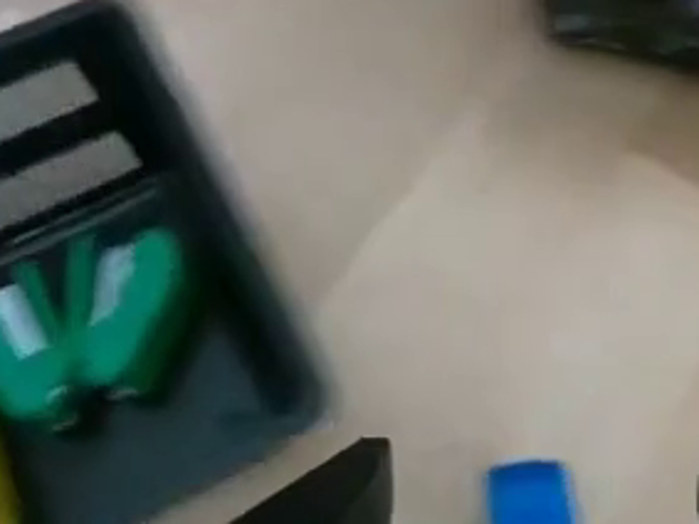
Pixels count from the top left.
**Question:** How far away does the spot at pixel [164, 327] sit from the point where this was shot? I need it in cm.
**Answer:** Roughly 20.6 cm from the viewpoint.

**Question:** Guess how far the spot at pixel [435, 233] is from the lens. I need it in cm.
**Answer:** Close to 22.4 cm.

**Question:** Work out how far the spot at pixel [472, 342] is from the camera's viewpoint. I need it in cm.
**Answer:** 20.9 cm, roughly.

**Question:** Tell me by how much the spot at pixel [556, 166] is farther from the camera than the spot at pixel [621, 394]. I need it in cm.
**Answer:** Depth difference is 3.0 cm.

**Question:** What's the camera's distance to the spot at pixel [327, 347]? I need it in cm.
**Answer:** About 21.3 cm.

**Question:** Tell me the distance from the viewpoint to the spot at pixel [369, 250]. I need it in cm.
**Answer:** It's about 22.4 cm away.

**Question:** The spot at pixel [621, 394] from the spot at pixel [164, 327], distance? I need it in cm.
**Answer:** Roughly 11.7 cm in a straight line.

